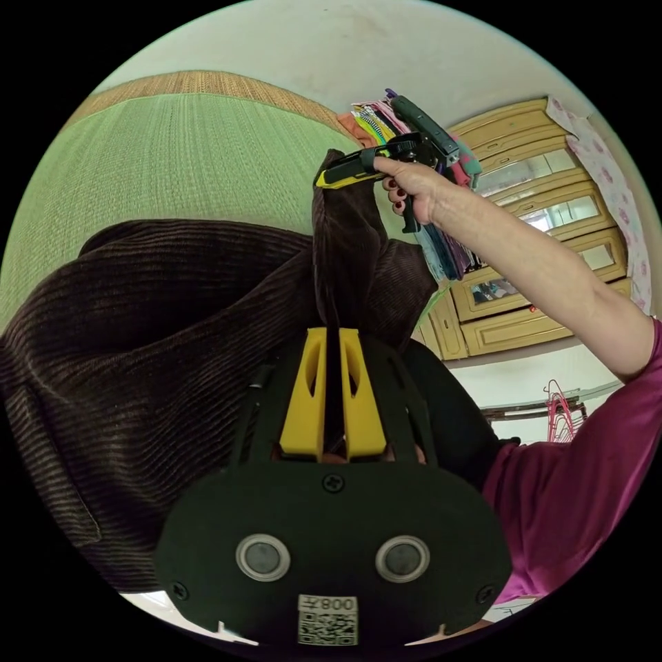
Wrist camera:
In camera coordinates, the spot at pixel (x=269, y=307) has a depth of 11.0 in.
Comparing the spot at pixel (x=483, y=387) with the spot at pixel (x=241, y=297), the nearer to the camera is the spot at pixel (x=241, y=297).
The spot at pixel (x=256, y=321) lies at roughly 10.4 in from the camera.
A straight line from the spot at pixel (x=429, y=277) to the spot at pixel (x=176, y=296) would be 44.2 in long.
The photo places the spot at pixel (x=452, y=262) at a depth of 42.6 in.
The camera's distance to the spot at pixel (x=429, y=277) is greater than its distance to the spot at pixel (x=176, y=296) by 31.4 in.
